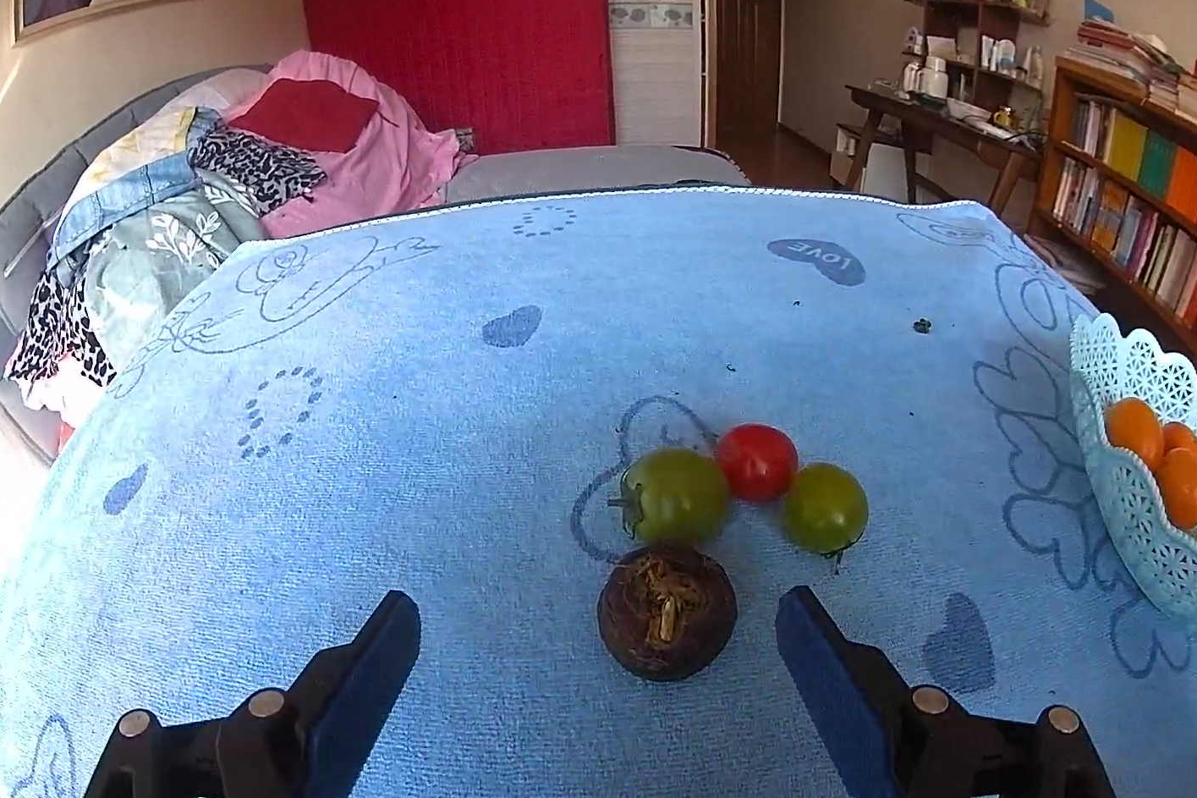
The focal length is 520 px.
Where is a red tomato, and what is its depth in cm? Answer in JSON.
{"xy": [760, 462], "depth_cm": 17.1}
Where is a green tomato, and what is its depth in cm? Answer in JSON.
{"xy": [676, 496], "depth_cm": 15.3}
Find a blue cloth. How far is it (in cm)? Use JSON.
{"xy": [417, 404], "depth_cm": 22.6}
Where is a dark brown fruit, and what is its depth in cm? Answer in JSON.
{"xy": [667, 603], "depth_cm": 13.1}
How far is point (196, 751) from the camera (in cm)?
5.4
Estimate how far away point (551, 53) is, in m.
2.192
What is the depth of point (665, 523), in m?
0.153
